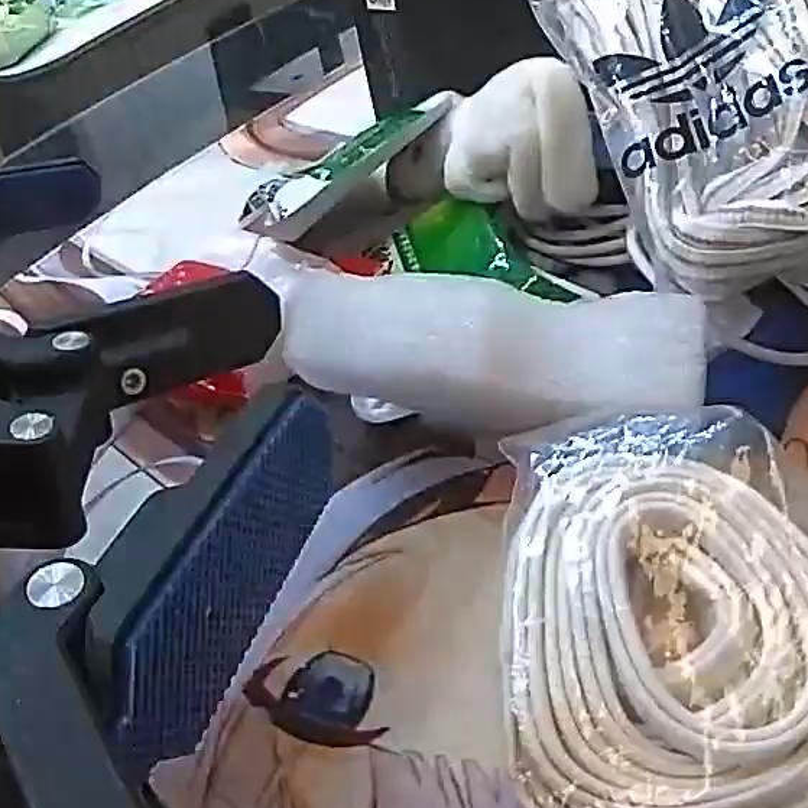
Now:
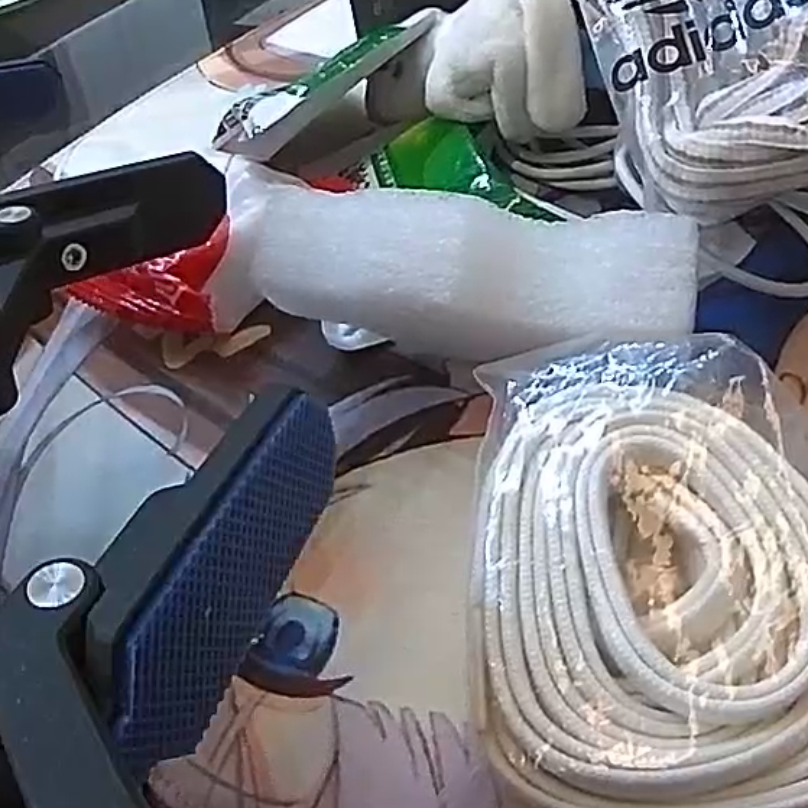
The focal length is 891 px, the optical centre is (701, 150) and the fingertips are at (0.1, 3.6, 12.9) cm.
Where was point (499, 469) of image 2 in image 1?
[523, 534]
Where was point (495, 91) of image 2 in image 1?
[510, 174]
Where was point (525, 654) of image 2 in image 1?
[550, 703]
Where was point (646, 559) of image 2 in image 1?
[662, 615]
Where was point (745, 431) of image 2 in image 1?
[752, 495]
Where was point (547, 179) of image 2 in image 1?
[562, 256]
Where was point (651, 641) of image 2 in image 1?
[667, 689]
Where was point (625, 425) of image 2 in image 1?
[640, 492]
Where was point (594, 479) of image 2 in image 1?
[613, 542]
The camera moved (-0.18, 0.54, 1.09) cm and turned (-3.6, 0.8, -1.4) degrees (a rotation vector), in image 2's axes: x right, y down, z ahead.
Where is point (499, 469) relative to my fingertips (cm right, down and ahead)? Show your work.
Same point in image 1: (523, 534)
Lens distortion: too large to triangulate
Depth by eye: about 13.7 cm
Right of the camera: about -3.3 cm
Down from the camera: about 5.2 cm
Offset = (right, down, depth) - fingertips = (-3.3, 5.2, 13.7) - (0.1, 3.6, 12.9) = (-3.4, 1.6, 0.8) cm
Between the fingers? maybe
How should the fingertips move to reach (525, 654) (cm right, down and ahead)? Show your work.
Same point in image 1: (550, 703)
Lens distortion: too large to triangulate
Depth by eye: about 11.0 cm
Right of the camera: about -2.5 cm
Down from the camera: about 7.2 cm
Offset = (right, down, depth) - fingertips = (-2.5, 7.2, 11.0) - (0.1, 3.6, 12.9) = (-2.6, 3.6, -1.9) cm
Between the fingers? no
